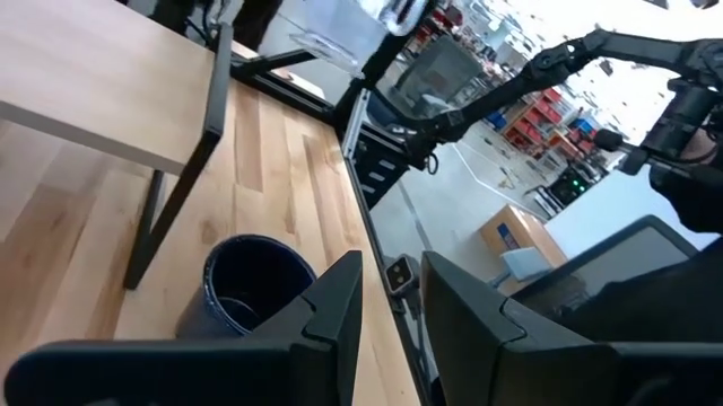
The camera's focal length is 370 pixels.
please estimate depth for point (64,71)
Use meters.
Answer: ~0.228 meters
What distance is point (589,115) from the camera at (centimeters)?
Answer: ~464.0 centimeters
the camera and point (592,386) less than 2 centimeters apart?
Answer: no
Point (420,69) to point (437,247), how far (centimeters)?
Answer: ~145.8 centimeters
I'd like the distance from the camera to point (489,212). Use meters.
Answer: ~3.798 meters
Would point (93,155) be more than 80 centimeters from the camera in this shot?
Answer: no
